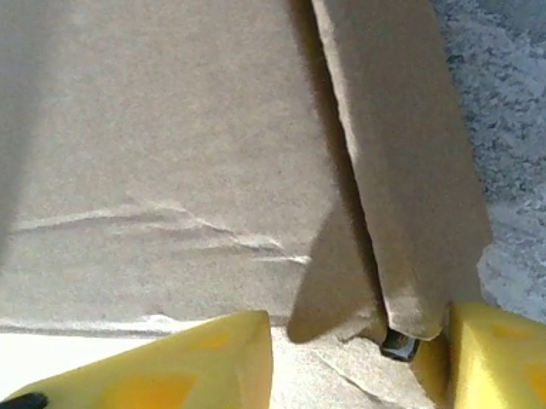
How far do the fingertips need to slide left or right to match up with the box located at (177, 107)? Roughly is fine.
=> 37 mm to the left
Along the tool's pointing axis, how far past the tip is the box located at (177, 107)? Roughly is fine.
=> 36 mm
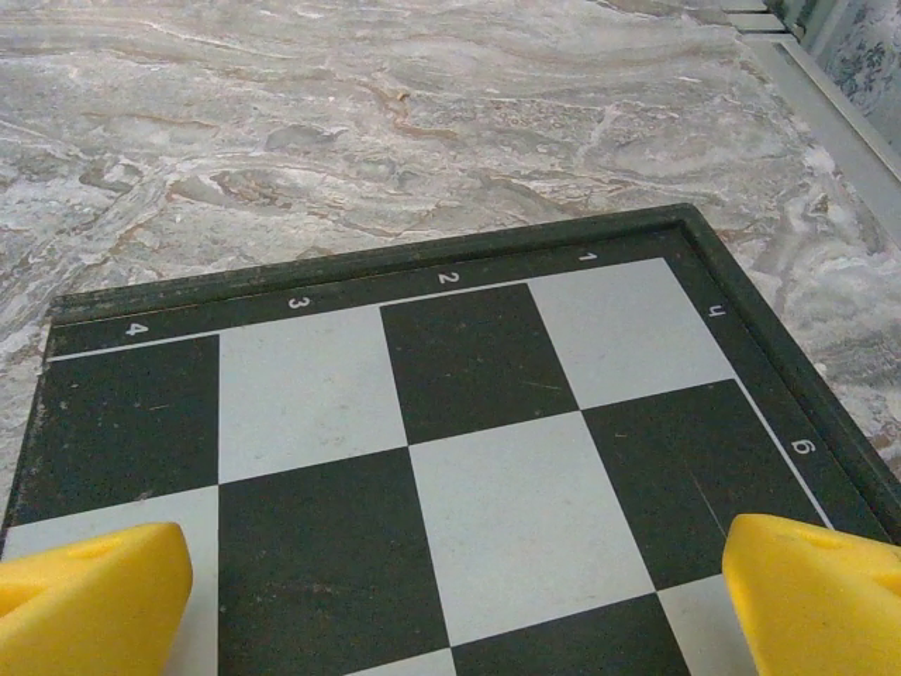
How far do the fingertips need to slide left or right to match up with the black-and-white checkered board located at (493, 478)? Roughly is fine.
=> 8 mm to the right
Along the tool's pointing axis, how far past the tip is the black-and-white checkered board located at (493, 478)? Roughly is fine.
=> 22 mm
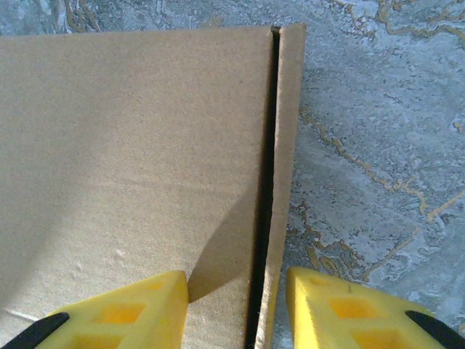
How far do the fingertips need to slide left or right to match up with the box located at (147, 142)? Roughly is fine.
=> 35 mm to the left
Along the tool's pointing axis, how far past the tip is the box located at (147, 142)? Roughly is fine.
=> 37 mm
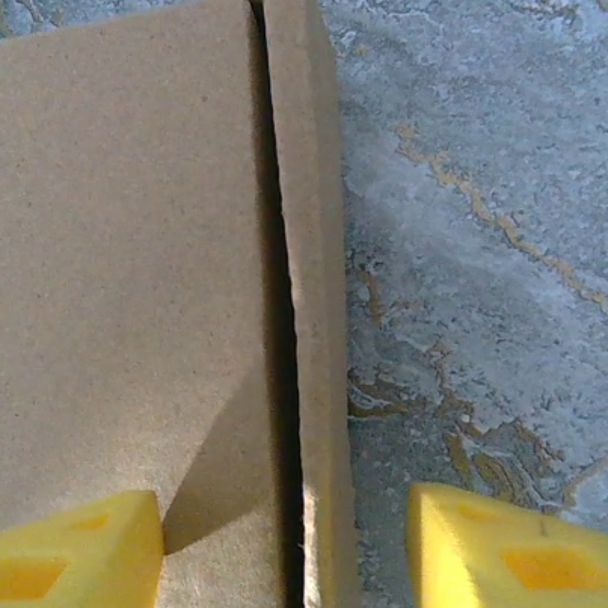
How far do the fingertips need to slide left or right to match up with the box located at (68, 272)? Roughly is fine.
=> 37 mm to the left
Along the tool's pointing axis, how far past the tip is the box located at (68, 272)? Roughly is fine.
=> 24 mm
